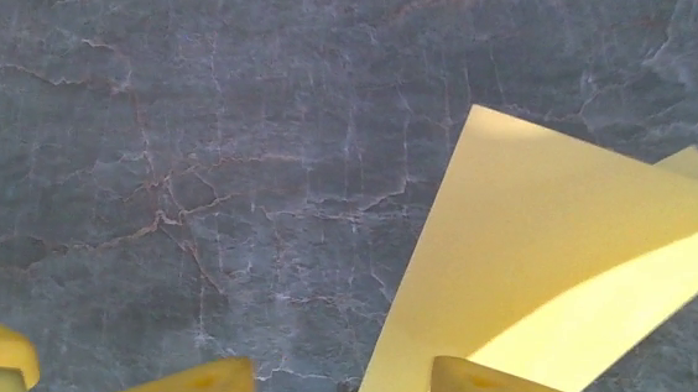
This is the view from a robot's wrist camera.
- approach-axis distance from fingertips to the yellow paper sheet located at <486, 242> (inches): 2.0
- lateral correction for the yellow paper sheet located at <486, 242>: right
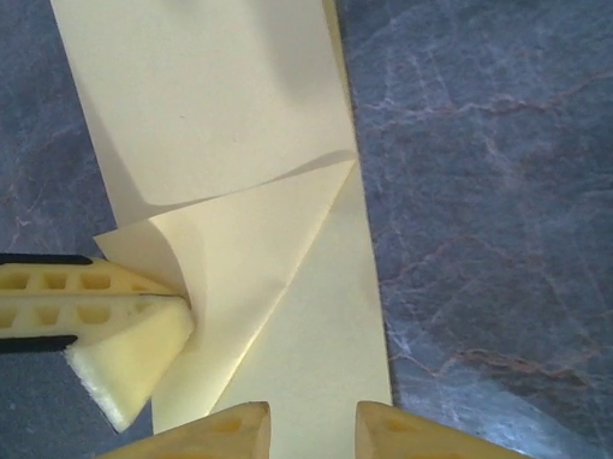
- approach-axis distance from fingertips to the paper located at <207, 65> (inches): 3.1
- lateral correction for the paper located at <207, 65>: left
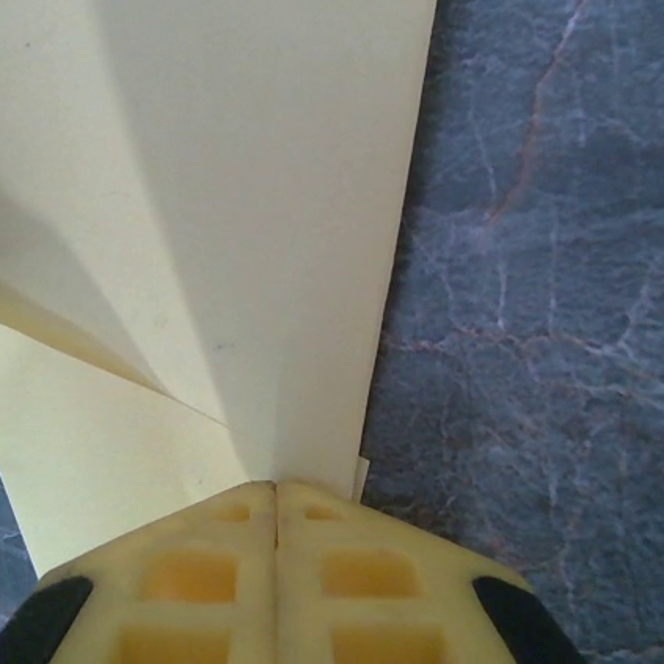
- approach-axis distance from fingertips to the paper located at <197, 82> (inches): 1.2
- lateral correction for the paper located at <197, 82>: left
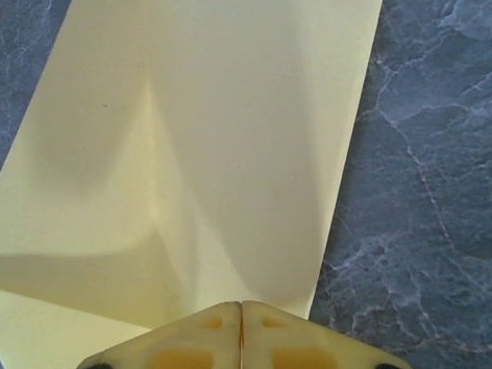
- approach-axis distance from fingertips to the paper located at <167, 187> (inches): 1.4
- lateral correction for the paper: left
